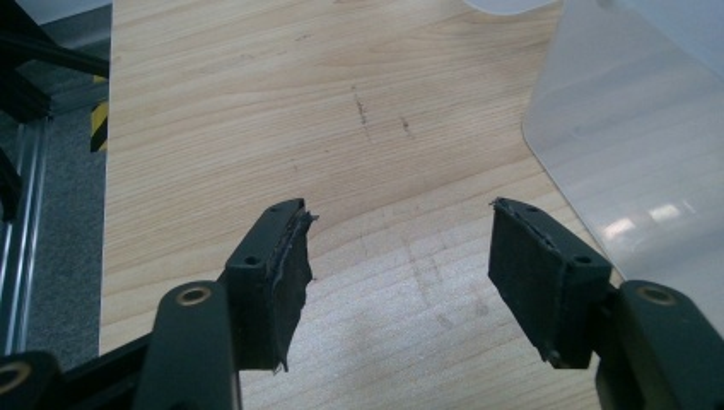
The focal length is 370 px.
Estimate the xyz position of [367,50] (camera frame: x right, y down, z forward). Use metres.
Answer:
(0.003, -0.096, 0.231)

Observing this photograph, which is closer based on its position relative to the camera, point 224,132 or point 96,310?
point 224,132

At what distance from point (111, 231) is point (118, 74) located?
0.12 metres

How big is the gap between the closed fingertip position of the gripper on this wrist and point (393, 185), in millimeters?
75

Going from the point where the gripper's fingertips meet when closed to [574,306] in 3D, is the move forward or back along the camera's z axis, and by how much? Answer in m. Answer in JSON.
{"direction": "back", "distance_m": 0.040}

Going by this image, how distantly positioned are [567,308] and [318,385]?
4.29 inches

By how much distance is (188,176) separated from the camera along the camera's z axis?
0.665 feet

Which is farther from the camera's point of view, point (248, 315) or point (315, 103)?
point (315, 103)

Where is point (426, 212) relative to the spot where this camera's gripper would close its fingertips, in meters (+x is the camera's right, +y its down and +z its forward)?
(0.020, 0.002, 0.065)

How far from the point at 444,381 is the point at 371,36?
7.87 inches

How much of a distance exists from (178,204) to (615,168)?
0.20m

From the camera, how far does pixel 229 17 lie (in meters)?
0.26

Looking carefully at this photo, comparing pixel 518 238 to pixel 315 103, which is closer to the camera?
pixel 518 238

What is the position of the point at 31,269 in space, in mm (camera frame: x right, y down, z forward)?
(-793, 156, 881)

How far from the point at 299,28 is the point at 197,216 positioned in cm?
14.3

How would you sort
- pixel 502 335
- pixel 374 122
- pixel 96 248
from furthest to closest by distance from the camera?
pixel 96 248 → pixel 374 122 → pixel 502 335

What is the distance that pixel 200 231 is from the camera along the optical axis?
0.612ft

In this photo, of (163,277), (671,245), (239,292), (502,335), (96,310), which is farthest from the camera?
(96,310)

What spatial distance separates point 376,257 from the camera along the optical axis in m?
0.17

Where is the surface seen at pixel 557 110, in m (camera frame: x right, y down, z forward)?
(0.082, -0.040, 0.156)

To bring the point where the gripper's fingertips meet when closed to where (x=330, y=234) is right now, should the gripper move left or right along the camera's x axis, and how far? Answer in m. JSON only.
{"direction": "left", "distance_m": 0.025}

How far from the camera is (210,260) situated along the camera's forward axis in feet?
0.59

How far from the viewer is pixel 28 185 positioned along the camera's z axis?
995 mm

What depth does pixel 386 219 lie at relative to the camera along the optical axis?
17.8 cm

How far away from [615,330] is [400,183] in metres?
0.13

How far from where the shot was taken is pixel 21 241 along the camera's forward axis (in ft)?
3.01

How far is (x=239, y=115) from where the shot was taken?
21.9 centimetres
